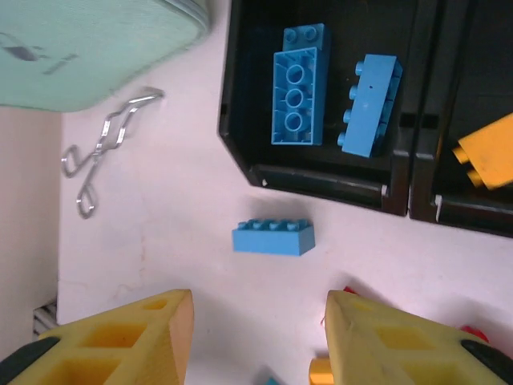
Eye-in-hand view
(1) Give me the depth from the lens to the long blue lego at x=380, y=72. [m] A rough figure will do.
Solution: Around 0.20 metres.
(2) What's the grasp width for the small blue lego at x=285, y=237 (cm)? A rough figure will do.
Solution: Around 3 centimetres across.
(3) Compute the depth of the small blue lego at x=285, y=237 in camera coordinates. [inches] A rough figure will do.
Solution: Approximately 10 inches.
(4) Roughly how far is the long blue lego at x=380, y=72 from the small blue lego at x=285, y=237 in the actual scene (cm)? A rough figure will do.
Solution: Roughly 13 centimetres.
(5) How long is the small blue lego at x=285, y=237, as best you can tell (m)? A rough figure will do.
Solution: That's around 0.07 metres.
